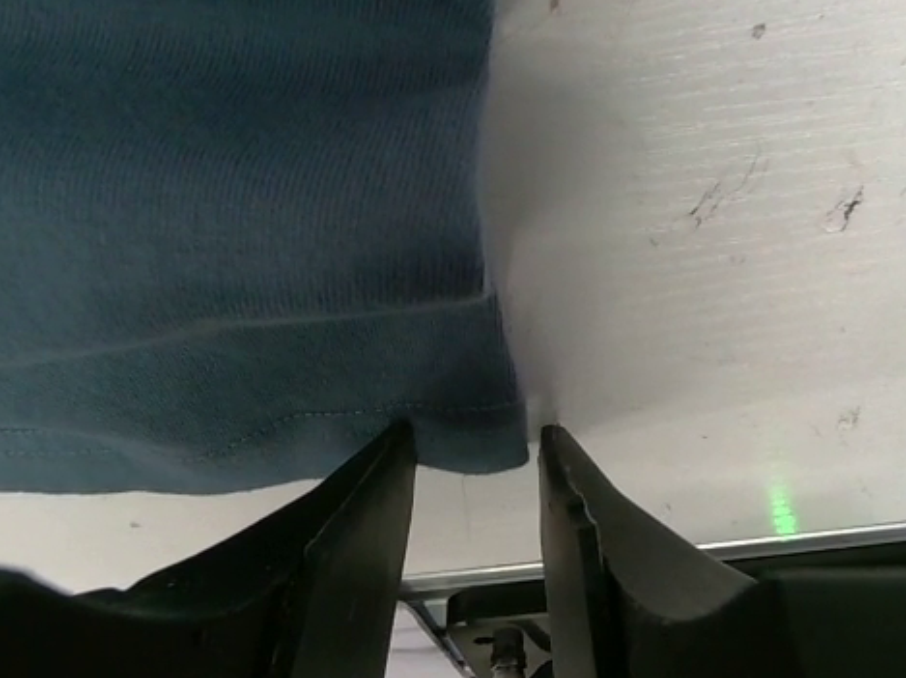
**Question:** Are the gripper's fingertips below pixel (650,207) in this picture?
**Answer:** yes

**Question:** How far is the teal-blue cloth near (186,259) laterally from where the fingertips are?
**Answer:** left: 36mm

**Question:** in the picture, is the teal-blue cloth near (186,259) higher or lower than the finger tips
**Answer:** higher

